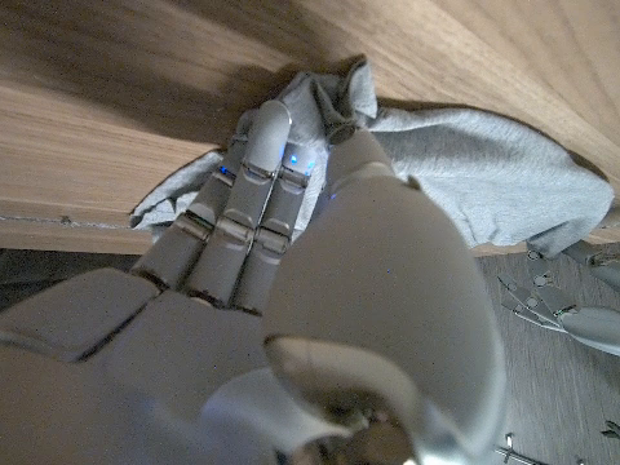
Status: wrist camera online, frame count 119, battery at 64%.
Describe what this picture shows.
A grey robotic hand with jointed fingers is touching a crumpled light grey cloth on a wood-grain surface, with part of another robotic hand visible at the right.
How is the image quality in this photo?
Grainy and somewhat soft
Which is nearest the camera out of the surface at (75, 26) and the surface at (530, 173)? Reply in plain English.
In the depth comparison of the surface at (75, 26) and the surface at (530, 173), the closer one is the surface at (75, 26).
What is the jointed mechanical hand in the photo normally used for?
Gripping and handling objects
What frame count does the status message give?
119
